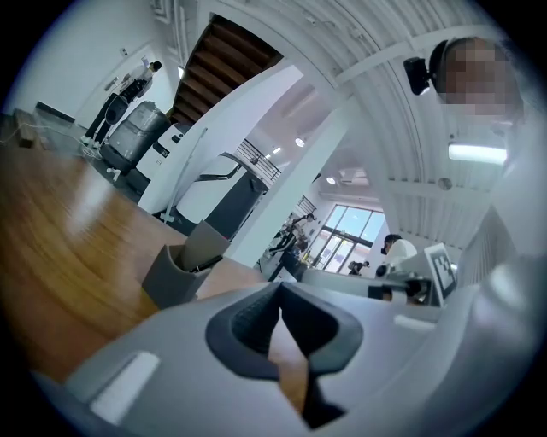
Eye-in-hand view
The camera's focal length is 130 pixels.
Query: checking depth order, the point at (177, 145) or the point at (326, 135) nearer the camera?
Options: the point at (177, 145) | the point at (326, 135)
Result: the point at (177, 145)
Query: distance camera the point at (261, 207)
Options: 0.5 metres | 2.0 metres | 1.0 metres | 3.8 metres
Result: 1.0 metres
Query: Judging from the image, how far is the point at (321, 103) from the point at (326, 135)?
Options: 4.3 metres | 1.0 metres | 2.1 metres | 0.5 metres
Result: 4.3 metres
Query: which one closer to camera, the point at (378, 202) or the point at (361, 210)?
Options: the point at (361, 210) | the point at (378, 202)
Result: the point at (378, 202)
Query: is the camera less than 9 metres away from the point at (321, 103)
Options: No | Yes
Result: Yes
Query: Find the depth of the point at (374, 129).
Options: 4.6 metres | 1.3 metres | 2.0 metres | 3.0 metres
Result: 1.3 metres
